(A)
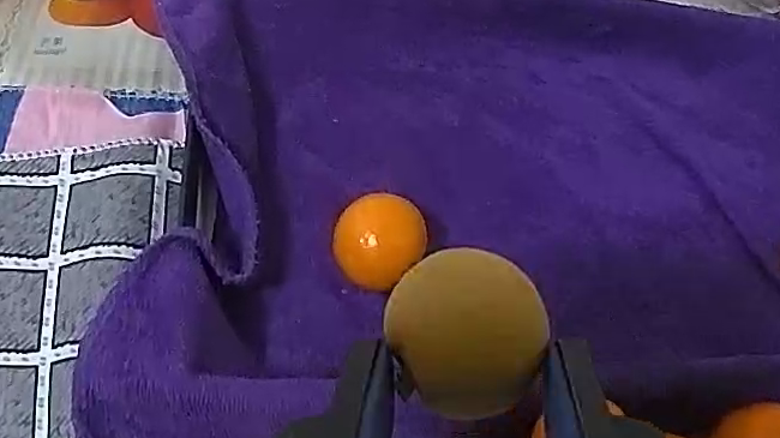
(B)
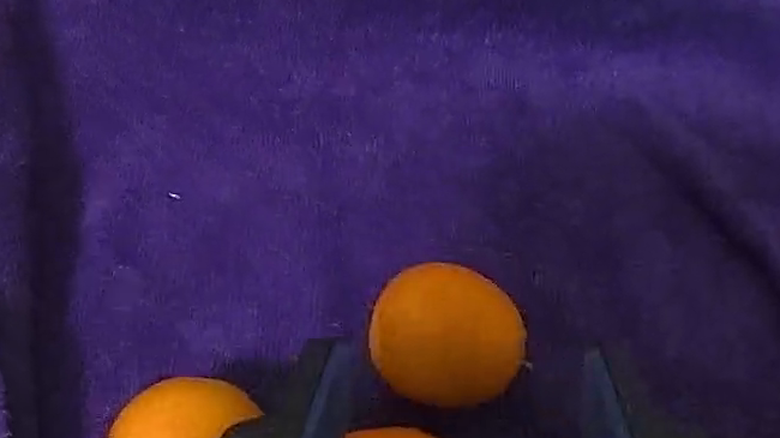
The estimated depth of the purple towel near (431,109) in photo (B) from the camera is 21.2 cm.
